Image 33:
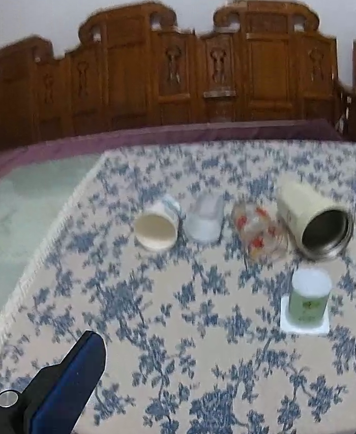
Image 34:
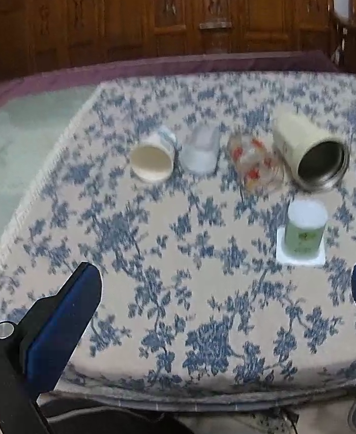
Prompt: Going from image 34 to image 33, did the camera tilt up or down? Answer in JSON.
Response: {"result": "up"}

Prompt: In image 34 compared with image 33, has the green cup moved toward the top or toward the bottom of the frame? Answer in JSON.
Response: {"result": "toward the top"}

